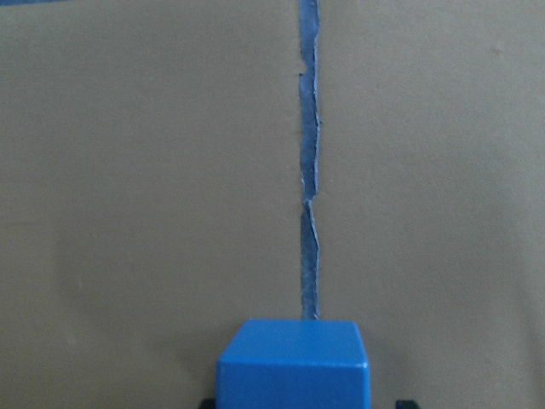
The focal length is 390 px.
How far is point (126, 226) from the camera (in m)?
0.186
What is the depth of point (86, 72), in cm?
19.0
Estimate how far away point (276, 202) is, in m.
0.178
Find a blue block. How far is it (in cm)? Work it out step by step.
Location: (281, 364)
Opposite edges: (217, 364), (368, 364)
Apparent size = 368 − 217 = 151 px
Physical size ≈ 4.9 cm
Distance = focal length × physical size ÷ apparent size = 390 × 4.9 ÷ 151 = 12.7 cm
